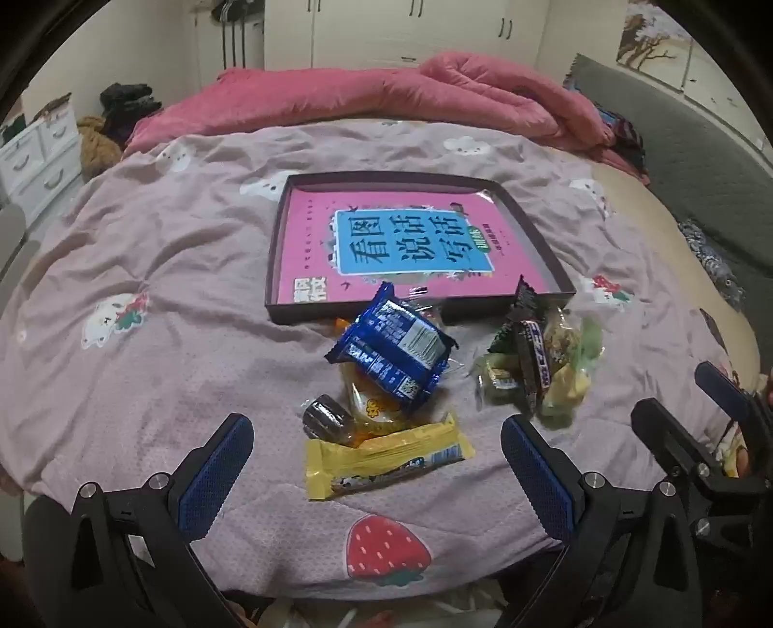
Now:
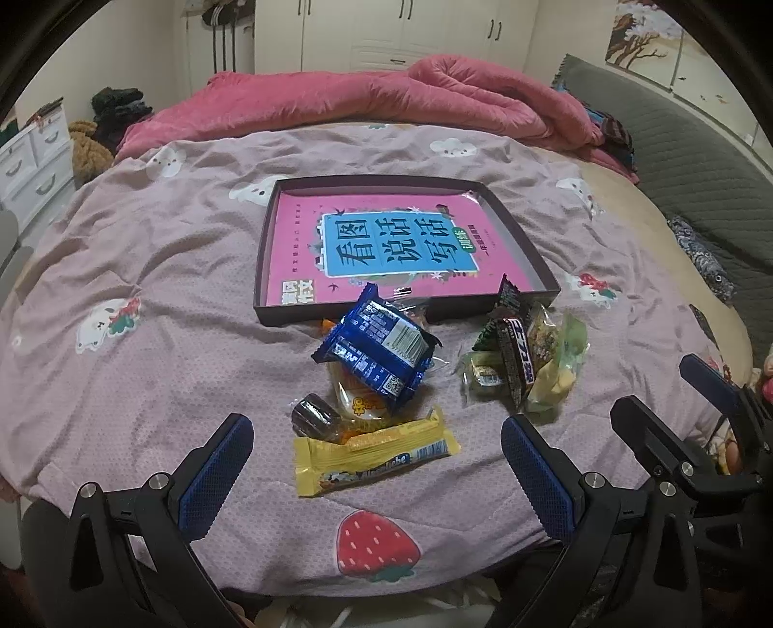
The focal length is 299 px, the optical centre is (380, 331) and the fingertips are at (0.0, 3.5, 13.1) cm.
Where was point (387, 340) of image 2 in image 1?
[403, 341]
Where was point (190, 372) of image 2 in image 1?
[198, 370]
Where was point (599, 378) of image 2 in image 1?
[612, 382]
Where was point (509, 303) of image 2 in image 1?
[526, 304]
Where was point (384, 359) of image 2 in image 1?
[400, 360]
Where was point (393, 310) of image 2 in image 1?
[409, 310]
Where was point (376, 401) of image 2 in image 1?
[390, 403]
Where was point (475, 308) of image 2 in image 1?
[491, 310]
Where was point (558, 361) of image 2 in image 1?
[575, 364]
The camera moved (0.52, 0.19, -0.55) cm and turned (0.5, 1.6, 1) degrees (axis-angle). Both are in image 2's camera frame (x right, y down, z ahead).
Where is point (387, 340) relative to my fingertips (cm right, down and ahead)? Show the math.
In image 1: (403, 341)
Lens distortion: small
With the camera's turn undone = (403, 341) rotated by (-0.5, -1.6, -1) degrees = (395, 343)
Parallax in x = 395 - 387 = 8 px, too small to triangulate
Estimated depth: about 19.3 cm
Right of the camera = (x - centre x) * depth / focal length = (387 - 380) * 19.3 / 299 = 0.5 cm
Down from the camera = (y - centre y) * depth / focal length = (340 - 331) * 19.3 / 299 = 0.6 cm
From the fingertips = (right, down, depth) - fingertips = (0.5, 0.6, 19.3) - (0.0, 3.5, 13.1) = (0.5, -2.9, 6.2) cm
Would closing now pinch that exact spot? no
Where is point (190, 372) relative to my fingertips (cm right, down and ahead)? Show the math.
In image 1: (198, 370)
Lens distortion: too large to triangulate
Estimated depth: about 19.9 cm
Right of the camera: about -14.9 cm
Down from the camera: about 3.3 cm
From the fingertips = (right, down, depth) - fingertips = (-14.9, 3.3, 19.9) - (0.0, 3.5, 13.1) = (-14.9, -0.2, 6.8) cm
Would closing now pinch that exact spot? no
